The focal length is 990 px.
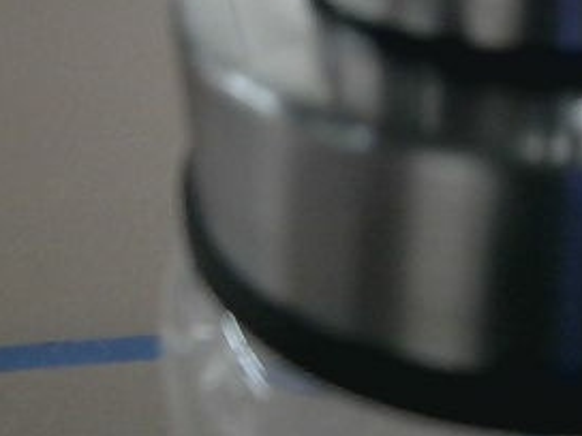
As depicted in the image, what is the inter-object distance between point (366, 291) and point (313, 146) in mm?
41

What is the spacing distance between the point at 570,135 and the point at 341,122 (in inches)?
2.36

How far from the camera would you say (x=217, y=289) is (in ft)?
1.014

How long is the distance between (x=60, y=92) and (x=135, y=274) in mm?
132

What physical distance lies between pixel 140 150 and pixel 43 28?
0.425 feet

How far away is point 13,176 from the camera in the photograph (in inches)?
14.75

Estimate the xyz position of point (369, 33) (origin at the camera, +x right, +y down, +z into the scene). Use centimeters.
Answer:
(2.3, -5.5, 28.9)

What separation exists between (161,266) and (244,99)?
70mm

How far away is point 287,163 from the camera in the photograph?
271mm

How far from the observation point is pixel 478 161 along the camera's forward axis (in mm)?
243

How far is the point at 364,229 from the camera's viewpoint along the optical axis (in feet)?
0.848

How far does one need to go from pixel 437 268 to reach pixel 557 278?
0.101 feet

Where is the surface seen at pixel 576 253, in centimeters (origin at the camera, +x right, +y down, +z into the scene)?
(7.2, 0.9, 24.8)

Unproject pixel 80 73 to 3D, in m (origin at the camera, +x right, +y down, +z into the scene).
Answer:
(-0.091, -0.063, 0.440)

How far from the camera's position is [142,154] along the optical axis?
383 millimetres

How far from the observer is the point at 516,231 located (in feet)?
0.805

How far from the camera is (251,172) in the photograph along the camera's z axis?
28.5 cm

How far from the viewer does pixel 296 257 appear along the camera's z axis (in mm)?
277
